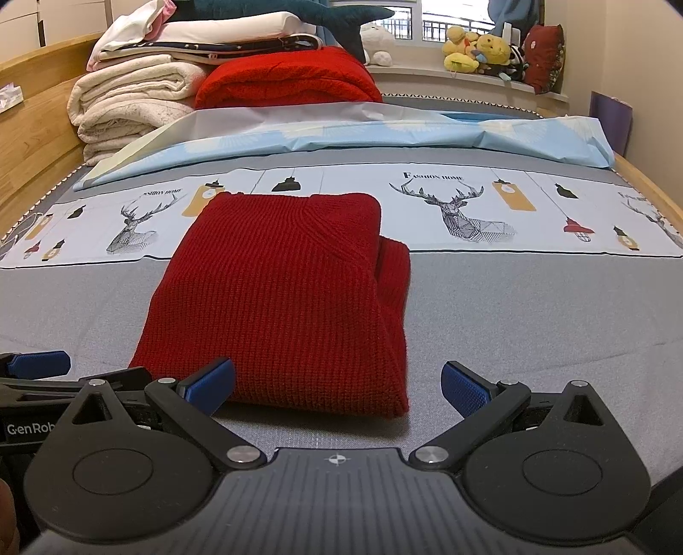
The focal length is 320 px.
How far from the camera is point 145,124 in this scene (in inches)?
31.69

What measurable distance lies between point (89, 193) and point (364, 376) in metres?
0.97

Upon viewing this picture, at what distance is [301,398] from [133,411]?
0.514ft

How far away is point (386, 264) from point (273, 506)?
0.34 m

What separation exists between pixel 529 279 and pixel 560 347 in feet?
0.36

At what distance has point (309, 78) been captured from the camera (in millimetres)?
741

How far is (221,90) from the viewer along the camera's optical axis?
75.0 centimetres

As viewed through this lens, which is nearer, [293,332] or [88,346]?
[293,332]

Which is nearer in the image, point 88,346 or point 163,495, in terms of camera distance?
point 163,495

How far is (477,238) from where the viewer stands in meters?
0.43

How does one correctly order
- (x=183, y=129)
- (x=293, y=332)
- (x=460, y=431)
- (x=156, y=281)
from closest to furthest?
(x=460, y=431) → (x=293, y=332) → (x=156, y=281) → (x=183, y=129)

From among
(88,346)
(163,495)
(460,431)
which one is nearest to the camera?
(163,495)

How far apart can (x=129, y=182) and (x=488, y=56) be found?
59.29 inches

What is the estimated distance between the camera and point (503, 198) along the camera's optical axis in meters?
0.52

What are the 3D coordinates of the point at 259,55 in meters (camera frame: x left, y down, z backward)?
(0.237, -0.699, -0.760)

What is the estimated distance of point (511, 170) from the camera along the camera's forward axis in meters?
0.62

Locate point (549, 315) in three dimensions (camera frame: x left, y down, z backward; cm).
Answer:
(-25.1, 3.4, -31.9)

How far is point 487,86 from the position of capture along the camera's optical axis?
109.6cm

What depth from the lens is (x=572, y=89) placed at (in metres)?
0.96

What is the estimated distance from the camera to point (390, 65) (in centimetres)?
112.8

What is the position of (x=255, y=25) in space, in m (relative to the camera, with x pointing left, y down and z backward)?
(0.248, -0.793, -0.704)

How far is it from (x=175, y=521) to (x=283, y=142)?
818mm

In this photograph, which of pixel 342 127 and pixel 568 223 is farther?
pixel 342 127
